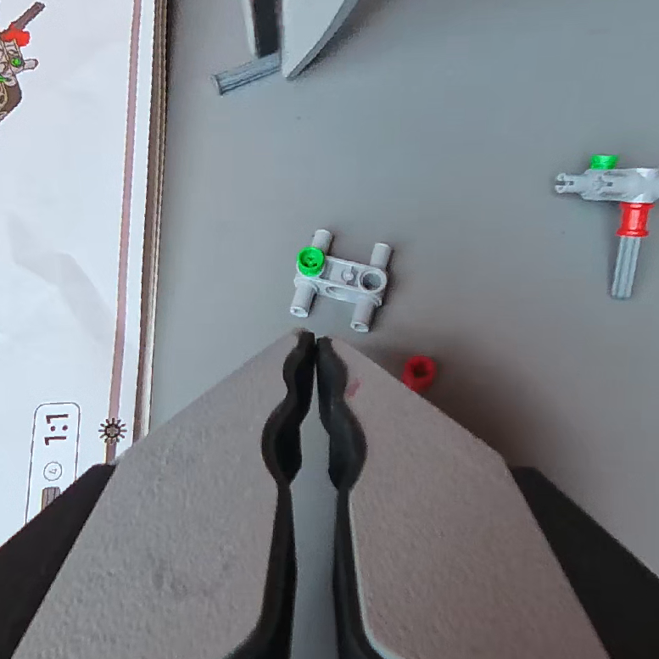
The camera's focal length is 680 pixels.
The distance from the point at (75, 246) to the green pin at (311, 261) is six centimetres.
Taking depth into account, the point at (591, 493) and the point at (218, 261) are eleven centimetres apart.
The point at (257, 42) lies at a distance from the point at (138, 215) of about six centimetres.
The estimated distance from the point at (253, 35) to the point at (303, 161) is four centimetres.
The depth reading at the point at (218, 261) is nineteen centimetres.
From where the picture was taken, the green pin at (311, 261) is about eighteen centimetres away.
